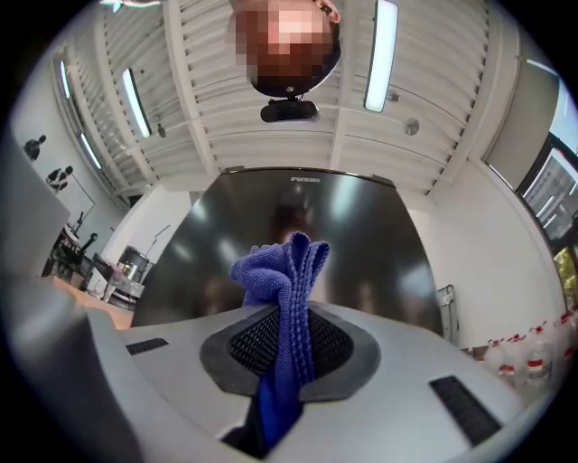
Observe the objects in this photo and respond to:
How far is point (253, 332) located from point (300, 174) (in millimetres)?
236

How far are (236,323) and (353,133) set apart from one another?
83.49 inches

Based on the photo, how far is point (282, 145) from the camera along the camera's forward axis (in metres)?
1.75

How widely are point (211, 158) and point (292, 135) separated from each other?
4.429ft

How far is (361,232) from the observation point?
0.533 feet

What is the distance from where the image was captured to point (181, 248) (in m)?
0.17

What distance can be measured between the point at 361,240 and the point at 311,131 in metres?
1.94

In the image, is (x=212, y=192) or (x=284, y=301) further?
(x=212, y=192)

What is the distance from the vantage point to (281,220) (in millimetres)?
179

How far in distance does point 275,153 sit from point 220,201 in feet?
6.57

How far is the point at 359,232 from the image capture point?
0.16m

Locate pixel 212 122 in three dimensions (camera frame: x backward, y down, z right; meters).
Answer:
(-1.476, -1.600, -1.162)

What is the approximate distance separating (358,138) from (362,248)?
6.660 feet

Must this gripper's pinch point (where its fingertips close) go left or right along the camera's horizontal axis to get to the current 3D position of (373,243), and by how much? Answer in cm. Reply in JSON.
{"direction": "right", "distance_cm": 10.6}

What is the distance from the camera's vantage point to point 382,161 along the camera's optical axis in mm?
1693

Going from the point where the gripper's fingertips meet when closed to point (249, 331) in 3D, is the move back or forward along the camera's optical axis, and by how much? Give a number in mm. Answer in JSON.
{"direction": "back", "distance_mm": 37}

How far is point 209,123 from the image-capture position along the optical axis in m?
1.48

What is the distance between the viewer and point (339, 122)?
4.070ft

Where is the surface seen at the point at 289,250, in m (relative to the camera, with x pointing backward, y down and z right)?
(-0.110, 0.014, -0.003)

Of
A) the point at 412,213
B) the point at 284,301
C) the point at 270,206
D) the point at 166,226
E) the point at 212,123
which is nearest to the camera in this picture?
the point at 284,301

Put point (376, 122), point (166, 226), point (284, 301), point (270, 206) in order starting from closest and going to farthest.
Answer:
point (284, 301), point (270, 206), point (376, 122), point (166, 226)

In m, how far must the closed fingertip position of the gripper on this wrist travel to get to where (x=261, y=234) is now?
0.09

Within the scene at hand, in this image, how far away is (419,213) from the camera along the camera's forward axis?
2147mm

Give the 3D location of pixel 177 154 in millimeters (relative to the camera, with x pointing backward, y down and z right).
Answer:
(-1861, -1468, -2139)

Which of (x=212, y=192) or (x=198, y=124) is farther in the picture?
(x=198, y=124)

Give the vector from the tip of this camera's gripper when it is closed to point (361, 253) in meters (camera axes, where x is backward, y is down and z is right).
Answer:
(-0.043, -0.030, 0.086)
